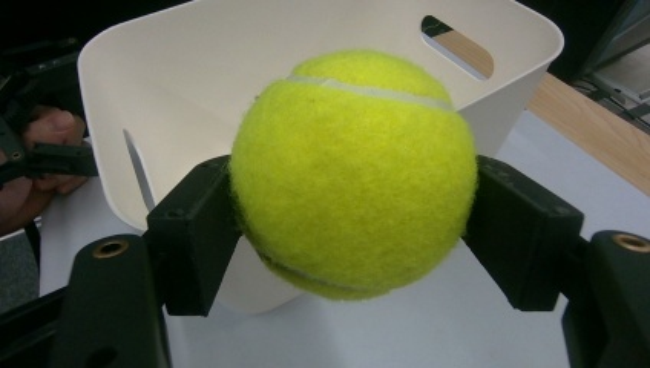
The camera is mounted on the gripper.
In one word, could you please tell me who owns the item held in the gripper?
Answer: Unknown
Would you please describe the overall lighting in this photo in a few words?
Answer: Dim, soft indoor lighting.
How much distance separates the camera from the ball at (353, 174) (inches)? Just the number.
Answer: 2.8
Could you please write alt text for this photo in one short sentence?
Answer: A black gripper holds a yellow-green tennis ball above an open white bin.
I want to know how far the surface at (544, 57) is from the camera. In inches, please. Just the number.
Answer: 7.9
